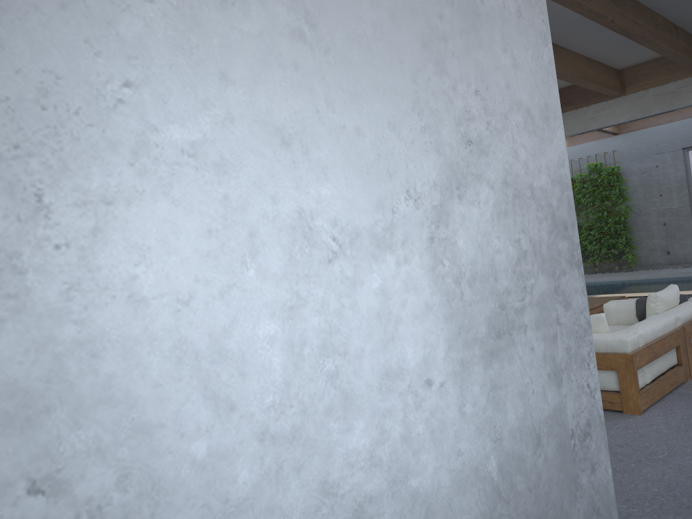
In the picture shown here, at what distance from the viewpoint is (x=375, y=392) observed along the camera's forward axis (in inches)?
47.3

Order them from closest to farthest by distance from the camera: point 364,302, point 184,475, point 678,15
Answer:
1. point 184,475
2. point 364,302
3. point 678,15

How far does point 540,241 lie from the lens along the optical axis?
1.68 meters

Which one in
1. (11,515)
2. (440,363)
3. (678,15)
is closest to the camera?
(11,515)

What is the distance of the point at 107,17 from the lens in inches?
35.4

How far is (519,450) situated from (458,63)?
3.22 feet

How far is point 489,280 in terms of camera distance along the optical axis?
1496mm

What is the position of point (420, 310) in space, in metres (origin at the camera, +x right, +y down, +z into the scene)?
(0.16, 0.11, 1.31)

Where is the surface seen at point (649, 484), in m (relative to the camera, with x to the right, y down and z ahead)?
(1.53, 1.14, 3.03)

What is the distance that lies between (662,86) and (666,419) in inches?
254

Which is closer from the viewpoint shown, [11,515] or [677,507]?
[11,515]

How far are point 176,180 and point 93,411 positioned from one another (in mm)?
367

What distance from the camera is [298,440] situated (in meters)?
1.07

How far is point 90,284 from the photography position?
849 mm

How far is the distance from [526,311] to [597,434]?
51 centimetres

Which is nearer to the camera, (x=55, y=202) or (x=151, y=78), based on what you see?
(x=55, y=202)

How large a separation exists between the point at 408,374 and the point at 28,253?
772 mm

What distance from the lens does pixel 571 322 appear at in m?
1.75

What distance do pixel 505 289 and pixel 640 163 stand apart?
13.2 m

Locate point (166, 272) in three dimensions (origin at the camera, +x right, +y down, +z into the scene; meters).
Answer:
(-0.28, 0.02, 0.93)

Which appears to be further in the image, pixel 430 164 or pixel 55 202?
pixel 430 164

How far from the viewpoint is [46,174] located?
0.82 meters

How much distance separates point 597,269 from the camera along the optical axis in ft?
45.6
